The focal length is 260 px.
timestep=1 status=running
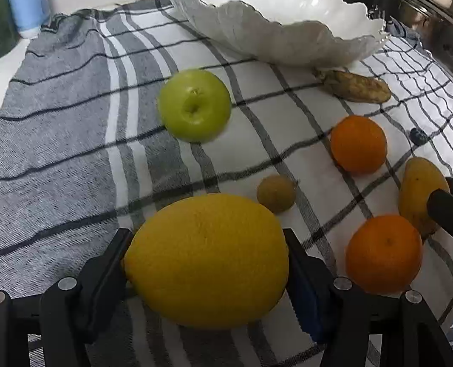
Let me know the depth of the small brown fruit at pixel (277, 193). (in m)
0.148 meters
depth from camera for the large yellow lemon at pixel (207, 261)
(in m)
0.077 meters
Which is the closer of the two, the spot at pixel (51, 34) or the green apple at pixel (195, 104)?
the green apple at pixel (195, 104)
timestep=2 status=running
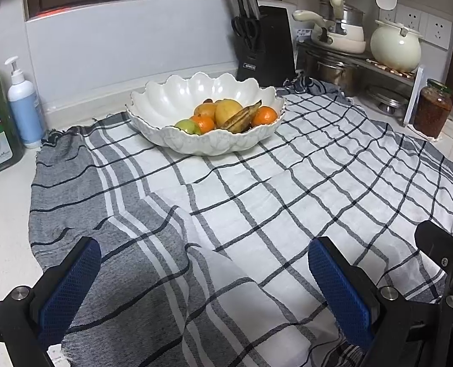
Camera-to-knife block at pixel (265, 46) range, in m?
0.567 meters
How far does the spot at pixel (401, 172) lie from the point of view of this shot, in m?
0.415 meters
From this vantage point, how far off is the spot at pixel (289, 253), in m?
0.282 meters
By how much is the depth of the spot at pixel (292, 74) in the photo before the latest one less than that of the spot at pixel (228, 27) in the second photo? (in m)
0.359 meters
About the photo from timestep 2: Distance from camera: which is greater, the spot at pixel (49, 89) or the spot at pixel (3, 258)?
the spot at pixel (49, 89)
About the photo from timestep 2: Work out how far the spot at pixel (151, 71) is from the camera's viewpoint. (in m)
0.559 meters
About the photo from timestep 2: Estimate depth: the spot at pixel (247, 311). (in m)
0.225 meters
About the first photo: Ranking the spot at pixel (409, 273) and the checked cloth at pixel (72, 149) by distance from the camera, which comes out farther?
the checked cloth at pixel (72, 149)
